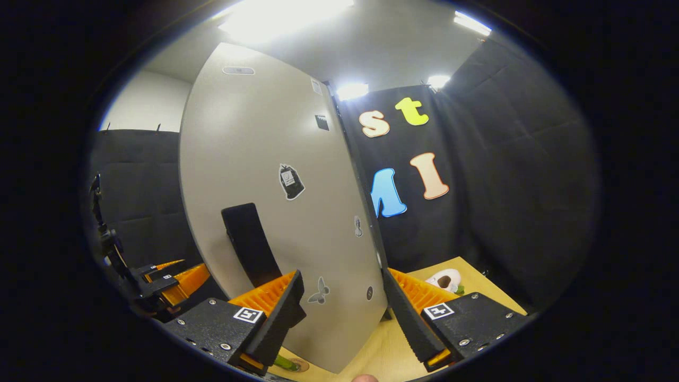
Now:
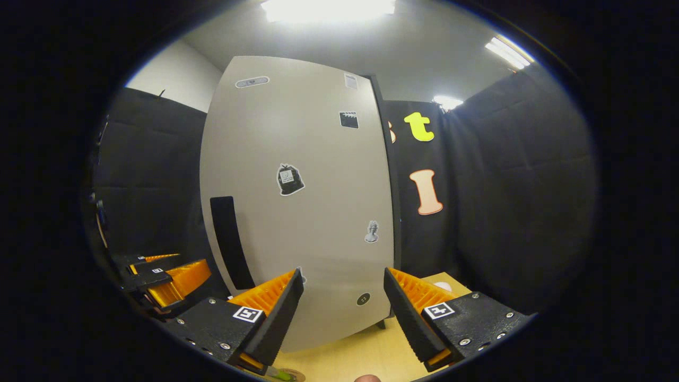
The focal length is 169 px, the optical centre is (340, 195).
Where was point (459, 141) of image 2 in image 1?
[454, 119]
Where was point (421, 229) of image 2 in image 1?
[430, 215]
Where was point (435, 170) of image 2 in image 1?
[435, 152]
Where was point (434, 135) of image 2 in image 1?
[428, 117]
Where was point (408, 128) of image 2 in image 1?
[401, 115]
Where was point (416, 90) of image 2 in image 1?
[401, 76]
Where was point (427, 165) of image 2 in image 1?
[426, 148]
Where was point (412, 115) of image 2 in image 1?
[402, 101]
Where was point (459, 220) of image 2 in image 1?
[469, 200]
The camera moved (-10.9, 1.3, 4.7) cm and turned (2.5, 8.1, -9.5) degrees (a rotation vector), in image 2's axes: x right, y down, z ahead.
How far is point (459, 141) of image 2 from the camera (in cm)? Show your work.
In image 1: (454, 119)
Lens distortion: too large to triangulate
Depth by eye ~ 88.8 cm
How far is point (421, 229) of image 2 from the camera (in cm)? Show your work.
In image 1: (430, 215)
Lens distortion: too large to triangulate
Depth by eye ~ 87.9 cm
